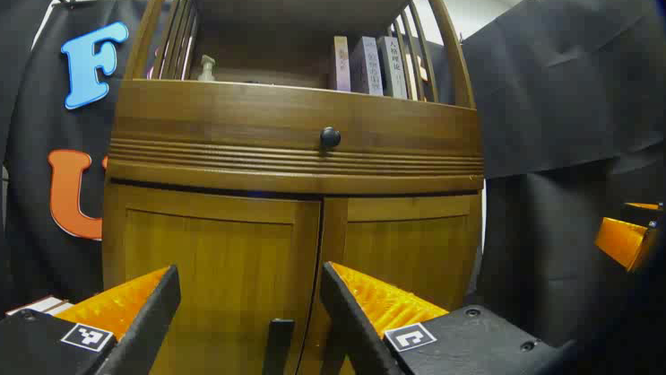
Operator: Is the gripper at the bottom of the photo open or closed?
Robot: The gripper is open.
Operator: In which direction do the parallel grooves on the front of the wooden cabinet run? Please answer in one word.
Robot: Horizontally
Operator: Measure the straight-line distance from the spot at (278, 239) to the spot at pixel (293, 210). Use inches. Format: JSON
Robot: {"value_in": 1.7}
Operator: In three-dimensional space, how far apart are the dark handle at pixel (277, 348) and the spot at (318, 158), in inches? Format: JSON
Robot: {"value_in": 11.6}
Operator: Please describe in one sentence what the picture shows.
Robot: The picture shows a gripper facing a brown wooden cabinet with books on its upper shelf, set against dark wall coverings with colourful letters on the left.
